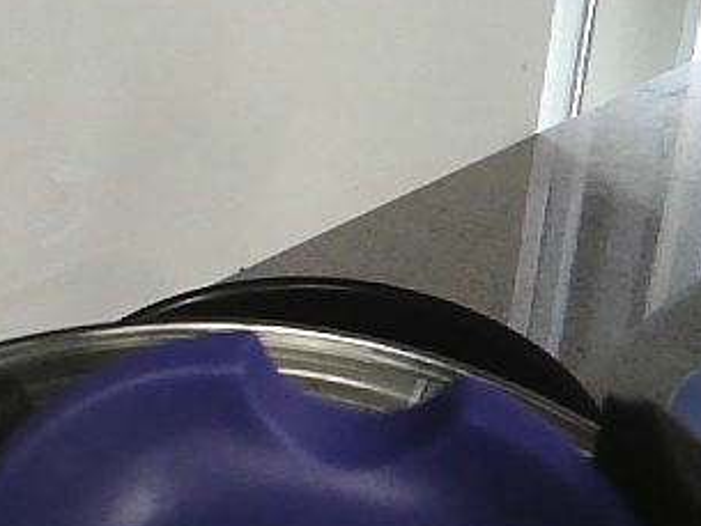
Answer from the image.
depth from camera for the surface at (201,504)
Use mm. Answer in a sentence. I'd estimate 94 mm.
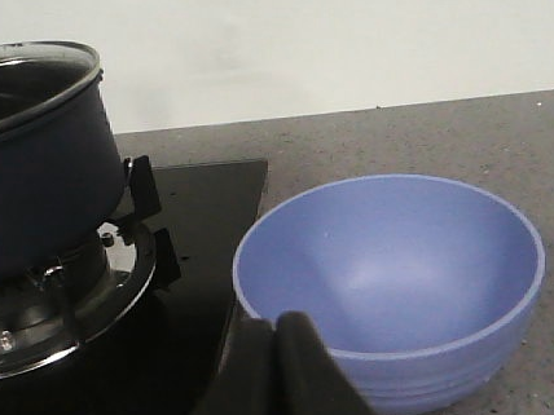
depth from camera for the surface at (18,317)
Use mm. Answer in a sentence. I'd estimate 395 mm.
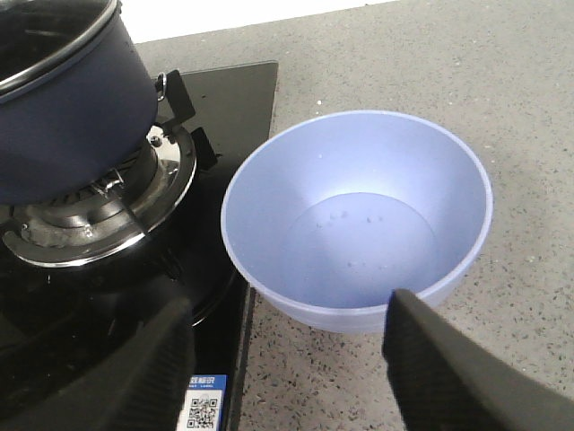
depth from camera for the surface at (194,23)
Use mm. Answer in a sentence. I'd estimate 568 mm.
